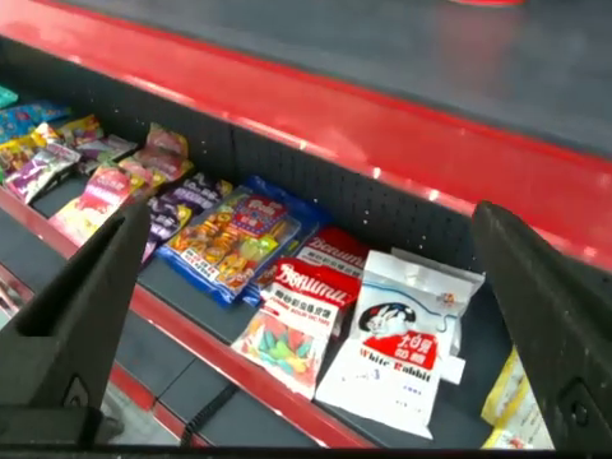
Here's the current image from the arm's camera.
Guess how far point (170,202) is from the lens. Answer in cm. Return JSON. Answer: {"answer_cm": 76.1}
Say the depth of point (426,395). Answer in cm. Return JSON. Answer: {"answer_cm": 51.2}
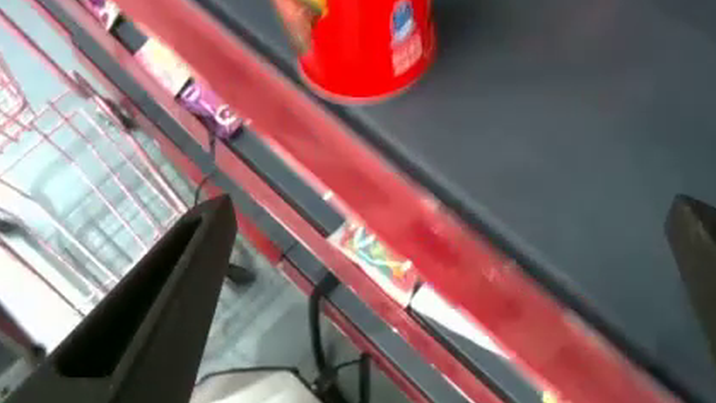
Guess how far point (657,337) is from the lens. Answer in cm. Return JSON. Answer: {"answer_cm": 18.8}
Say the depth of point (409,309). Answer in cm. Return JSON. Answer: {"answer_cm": 64.0}
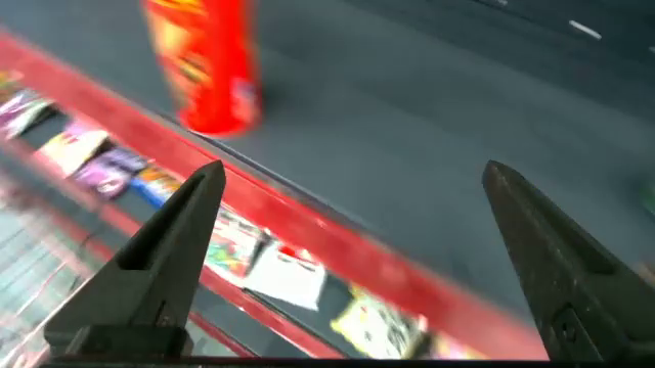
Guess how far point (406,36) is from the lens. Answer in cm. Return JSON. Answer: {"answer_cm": 41.5}
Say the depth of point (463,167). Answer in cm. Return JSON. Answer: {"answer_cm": 29.3}
